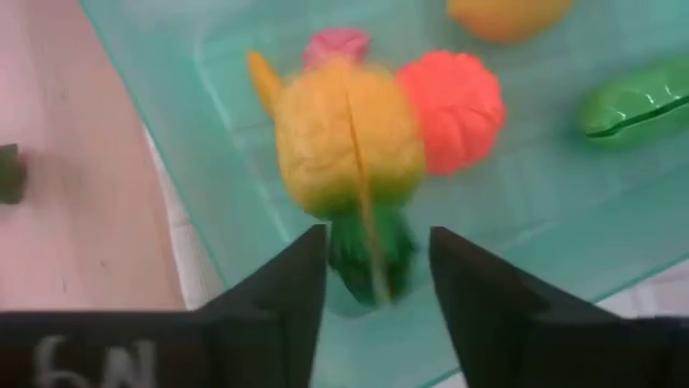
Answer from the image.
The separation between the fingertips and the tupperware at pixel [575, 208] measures 0.116 m.
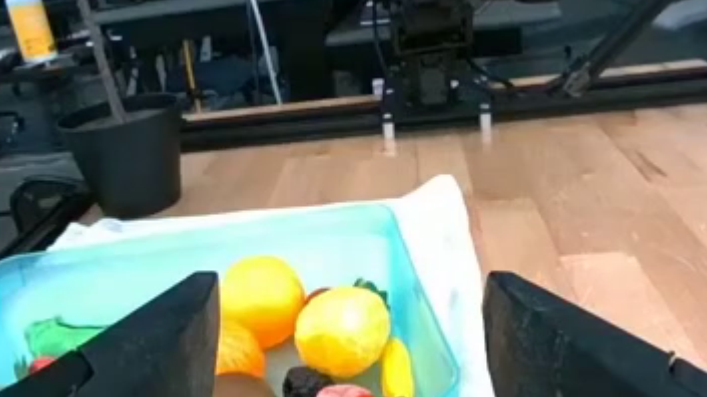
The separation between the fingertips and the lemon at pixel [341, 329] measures 0.220 m.
